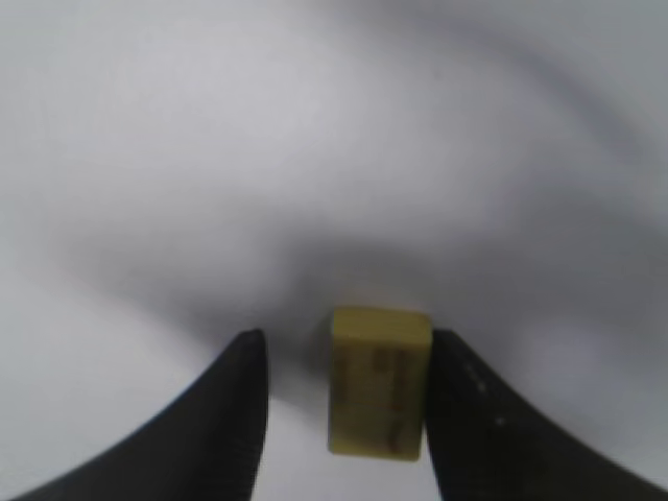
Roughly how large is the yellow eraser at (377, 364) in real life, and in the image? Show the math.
True size ≈ 3.3 cm
Edges: (369, 455), (383, 309)
Size in pixels = √((383 - 369)² + (455 - 309)²) = 147 px
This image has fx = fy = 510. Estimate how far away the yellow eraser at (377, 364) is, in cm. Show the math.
Distance = focal length × true size / size in pixels = 510 × 3.3 / 147 = 11.4 cm
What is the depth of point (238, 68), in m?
0.101
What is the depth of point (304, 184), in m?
0.108
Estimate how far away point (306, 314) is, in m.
0.120
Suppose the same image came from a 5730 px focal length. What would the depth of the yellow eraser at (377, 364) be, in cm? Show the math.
Distance = focal length × true size / size in pixels = 5730 × 3.3 / 147 = 128.6 cm
